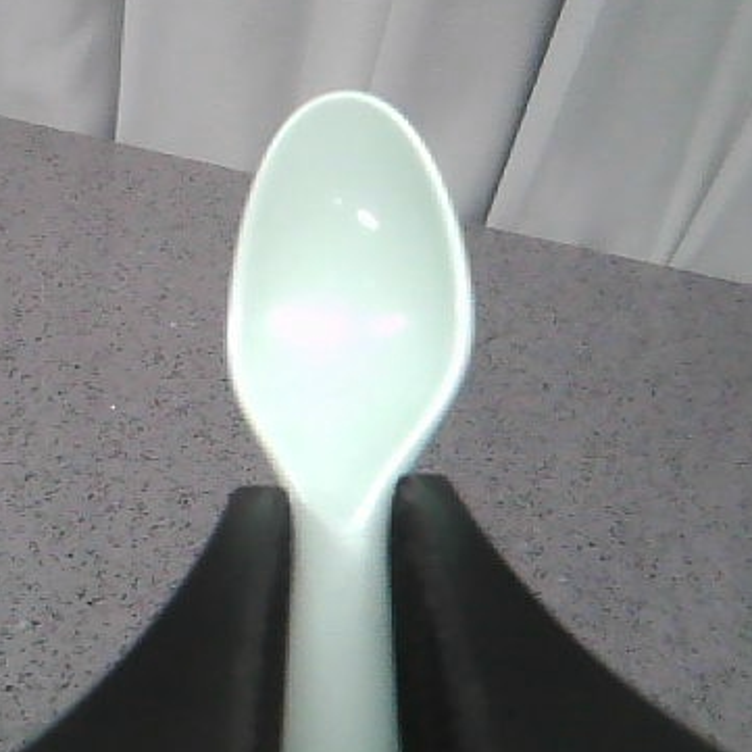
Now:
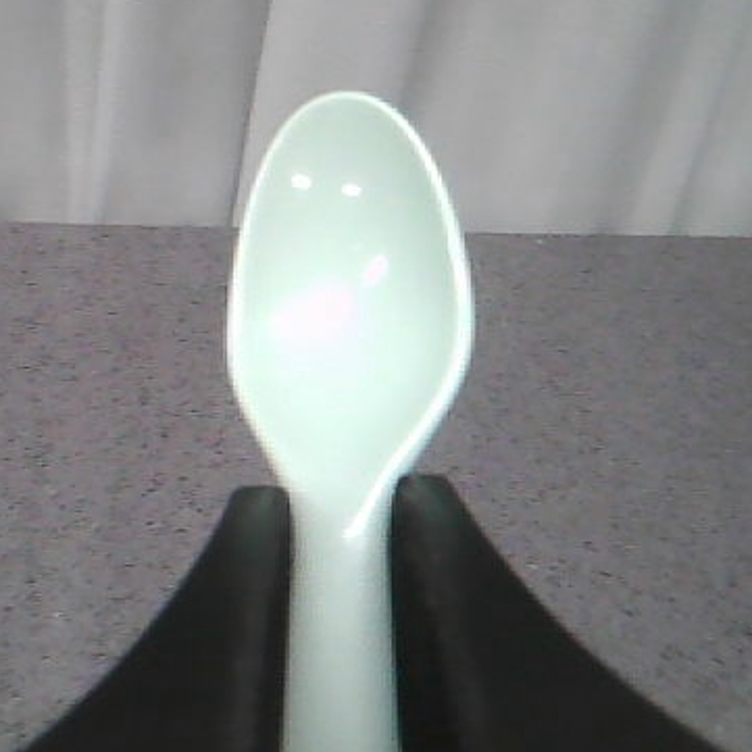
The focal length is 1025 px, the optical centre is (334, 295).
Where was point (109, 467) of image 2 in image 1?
[733, 485]
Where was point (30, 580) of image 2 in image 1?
[685, 561]
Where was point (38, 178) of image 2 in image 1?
[643, 220]
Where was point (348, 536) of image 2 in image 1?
moved
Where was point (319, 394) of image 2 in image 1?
moved
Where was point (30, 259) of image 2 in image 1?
[632, 289]
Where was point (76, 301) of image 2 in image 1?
[678, 334]
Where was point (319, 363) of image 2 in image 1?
moved
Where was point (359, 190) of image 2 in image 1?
moved
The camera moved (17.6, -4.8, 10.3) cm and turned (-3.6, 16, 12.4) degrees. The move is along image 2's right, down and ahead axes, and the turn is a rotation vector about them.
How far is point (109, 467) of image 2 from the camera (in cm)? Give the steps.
Same point in image 1: (733, 485)
Lens distortion: small
Corrected for the turn = (733, 485) rotated by (3.6, -16, -12.4) degrees = (451, 355)
Disparity in x = 451 − 109 = 342 px
Pixels from centre = 451 − 334 = 117 px
Depth = (focal length × move right − pixels from centre × move ahead) ÷ disparity = (1025 × 17.6 − 117 × 10.3) ÷ 342 = (18040 − 1205.1) ÷ 342 = 16834.9 ÷ 342 = 49.2 cm
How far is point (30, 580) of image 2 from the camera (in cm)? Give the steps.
Same point in image 1: (685, 561)
Lens distortion: small
Corrected for the turn = (685, 561) rotated by (3.6, -16, -12.4) degrees = (424, 434)
Disparity in x = 424 − 30 = 394 px
Pixels from centre = 424 − 334 = 90 px
Depth = (focal length × move right − pixels from centre × move ahead) ÷ disparity = (1025 × 17.6 − 90 × 10.3) ÷ 394 = (18040 − 927) ÷ 394 = 17113 ÷ 394 = 43.4 cm
